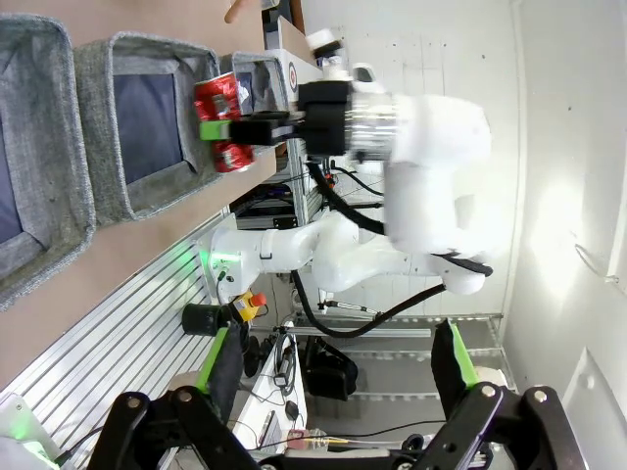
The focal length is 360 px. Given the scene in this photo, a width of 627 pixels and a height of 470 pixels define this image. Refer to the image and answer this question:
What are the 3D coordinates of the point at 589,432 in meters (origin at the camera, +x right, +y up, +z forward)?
(1.953, -1.374, 1.704)

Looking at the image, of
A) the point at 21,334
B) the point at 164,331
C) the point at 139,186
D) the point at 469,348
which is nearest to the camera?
the point at 21,334

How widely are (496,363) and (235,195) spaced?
3.636 meters

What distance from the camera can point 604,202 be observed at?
5.723ft

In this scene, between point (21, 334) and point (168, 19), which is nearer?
point (21, 334)

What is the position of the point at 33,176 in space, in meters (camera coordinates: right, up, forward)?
(-0.286, 0.064, 0.274)

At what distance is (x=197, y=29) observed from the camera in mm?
588

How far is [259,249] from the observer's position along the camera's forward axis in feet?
3.010

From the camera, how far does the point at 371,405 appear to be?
3.107 m

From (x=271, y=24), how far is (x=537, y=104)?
8.134 ft

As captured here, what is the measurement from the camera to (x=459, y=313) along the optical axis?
4050 mm

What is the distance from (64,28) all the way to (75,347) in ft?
1.582

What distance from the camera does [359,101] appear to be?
0.380m

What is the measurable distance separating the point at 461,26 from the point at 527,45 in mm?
682

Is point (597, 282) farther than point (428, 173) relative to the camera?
Yes

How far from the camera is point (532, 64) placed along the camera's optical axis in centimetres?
258.8

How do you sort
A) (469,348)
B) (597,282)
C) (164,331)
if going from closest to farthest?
1. (164,331)
2. (597,282)
3. (469,348)

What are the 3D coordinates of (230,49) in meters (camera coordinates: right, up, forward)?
(-0.201, 0.449, 0.736)

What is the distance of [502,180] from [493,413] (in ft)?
12.447

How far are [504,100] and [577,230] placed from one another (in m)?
1.592

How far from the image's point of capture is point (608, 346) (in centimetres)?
165.7

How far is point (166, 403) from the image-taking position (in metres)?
0.099

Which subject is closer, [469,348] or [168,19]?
[168,19]
